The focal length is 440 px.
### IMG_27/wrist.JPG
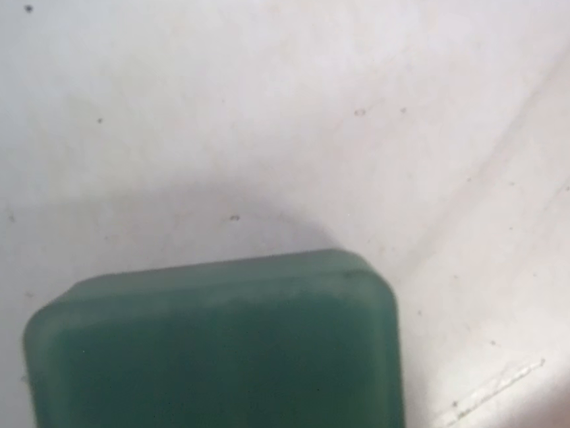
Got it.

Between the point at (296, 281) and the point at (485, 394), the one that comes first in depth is the point at (296, 281).
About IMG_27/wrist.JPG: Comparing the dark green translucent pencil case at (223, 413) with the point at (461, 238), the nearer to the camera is the dark green translucent pencil case at (223, 413).
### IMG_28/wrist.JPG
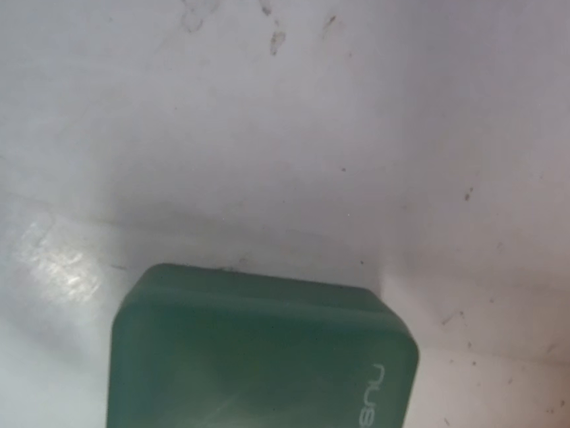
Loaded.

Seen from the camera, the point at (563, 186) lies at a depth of 0.12 m.
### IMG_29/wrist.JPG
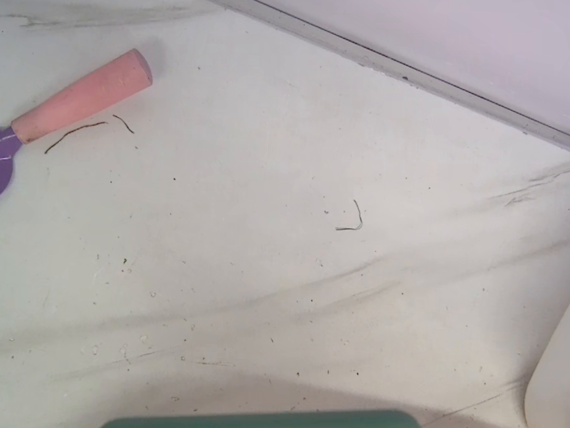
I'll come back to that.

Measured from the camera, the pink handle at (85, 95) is 0.32 m away.
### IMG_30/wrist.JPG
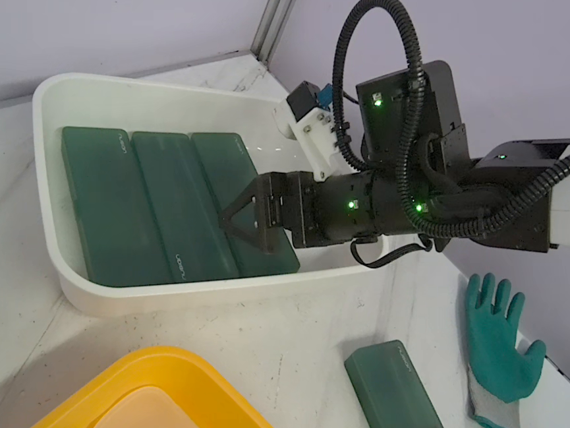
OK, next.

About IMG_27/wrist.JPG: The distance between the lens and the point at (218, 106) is 0.10 m.
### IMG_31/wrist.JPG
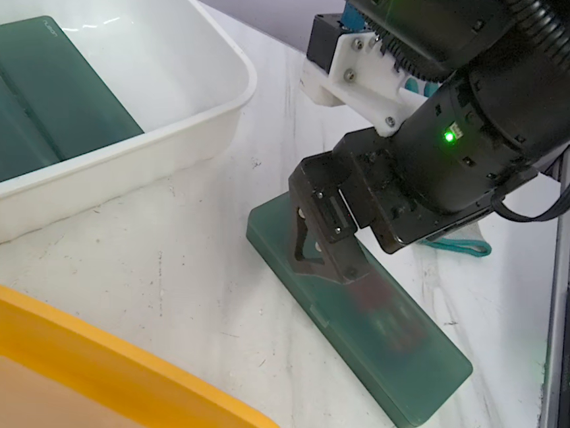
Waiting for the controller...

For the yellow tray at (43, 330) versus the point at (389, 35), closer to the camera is the point at (389, 35).
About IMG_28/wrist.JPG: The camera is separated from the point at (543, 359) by 0.13 m.
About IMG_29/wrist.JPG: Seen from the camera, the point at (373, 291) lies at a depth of 0.36 m.
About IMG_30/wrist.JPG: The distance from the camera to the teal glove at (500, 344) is 0.57 m.
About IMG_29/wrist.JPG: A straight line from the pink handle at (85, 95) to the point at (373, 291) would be 0.26 m long.
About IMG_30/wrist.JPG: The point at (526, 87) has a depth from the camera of 0.60 m.
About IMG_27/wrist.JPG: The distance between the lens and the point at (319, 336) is 0.08 m.
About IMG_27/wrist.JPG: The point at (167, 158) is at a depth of 0.10 m.
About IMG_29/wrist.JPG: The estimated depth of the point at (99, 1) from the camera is 0.36 m.
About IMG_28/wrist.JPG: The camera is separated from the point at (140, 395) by 0.10 m.
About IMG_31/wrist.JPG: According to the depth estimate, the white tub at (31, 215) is 0.32 m from the camera.
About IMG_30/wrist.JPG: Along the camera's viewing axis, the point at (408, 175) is 0.35 m out.
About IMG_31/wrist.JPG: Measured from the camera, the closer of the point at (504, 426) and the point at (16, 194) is the point at (16, 194).
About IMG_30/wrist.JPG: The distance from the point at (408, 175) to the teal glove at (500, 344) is 0.34 m.
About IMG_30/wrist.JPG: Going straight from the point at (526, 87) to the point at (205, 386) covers 0.53 m.
